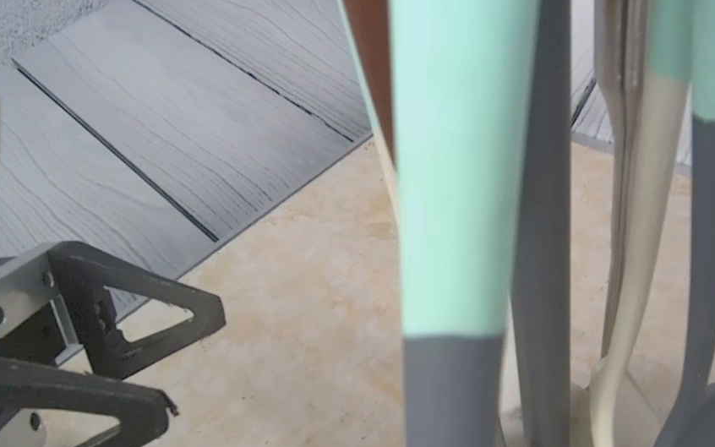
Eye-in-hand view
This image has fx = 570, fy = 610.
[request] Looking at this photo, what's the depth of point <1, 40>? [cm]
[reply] Somewhere near 64.0 centimetres.
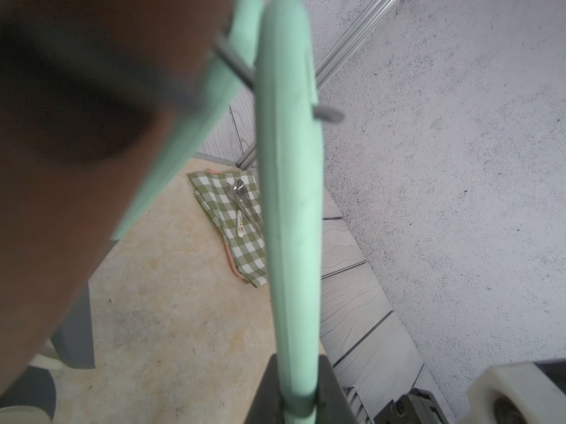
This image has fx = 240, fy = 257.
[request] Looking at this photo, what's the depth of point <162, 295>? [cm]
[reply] Somewhere near 40.4 centimetres.
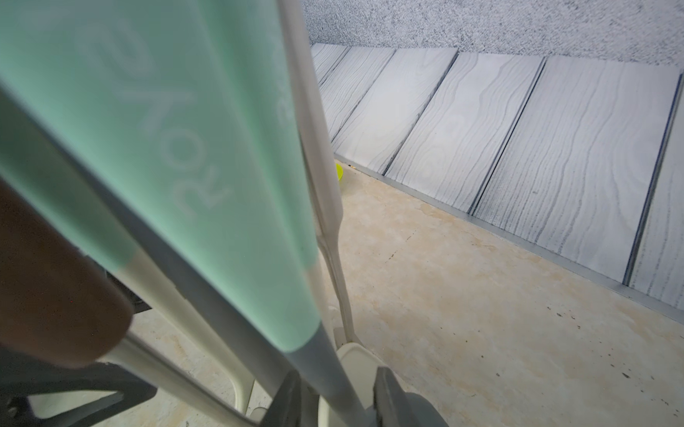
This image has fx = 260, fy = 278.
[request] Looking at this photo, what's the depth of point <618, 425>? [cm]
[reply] Somewhere near 25.0 centimetres.
